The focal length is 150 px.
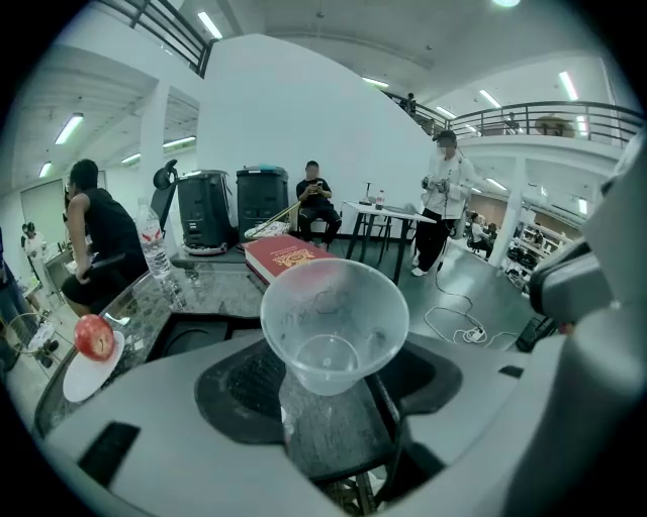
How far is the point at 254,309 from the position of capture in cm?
28.1

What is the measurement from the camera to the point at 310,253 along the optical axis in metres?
0.41

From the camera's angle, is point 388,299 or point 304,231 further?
point 304,231

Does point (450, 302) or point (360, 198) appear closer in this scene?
point (450, 302)

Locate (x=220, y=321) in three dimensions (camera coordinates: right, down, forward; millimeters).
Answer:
(-169, 103, 209)

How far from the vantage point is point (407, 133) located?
1.98 m

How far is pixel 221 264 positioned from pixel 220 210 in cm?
173.7

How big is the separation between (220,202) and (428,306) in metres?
2.60

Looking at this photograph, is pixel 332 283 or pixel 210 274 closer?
pixel 332 283

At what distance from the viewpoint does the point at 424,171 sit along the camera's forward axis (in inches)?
89.72

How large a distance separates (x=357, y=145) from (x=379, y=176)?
60.1 cm

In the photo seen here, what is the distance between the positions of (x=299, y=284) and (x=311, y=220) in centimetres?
184.9

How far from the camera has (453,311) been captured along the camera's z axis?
3.858 feet

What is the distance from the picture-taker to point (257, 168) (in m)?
1.39

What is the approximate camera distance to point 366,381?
0.562 feet

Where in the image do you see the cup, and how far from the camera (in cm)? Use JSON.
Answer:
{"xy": [334, 325], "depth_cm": 9.9}

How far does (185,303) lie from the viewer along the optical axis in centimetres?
25.5

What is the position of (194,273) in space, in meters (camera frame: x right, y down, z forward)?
(-0.370, 0.043, 0.354)
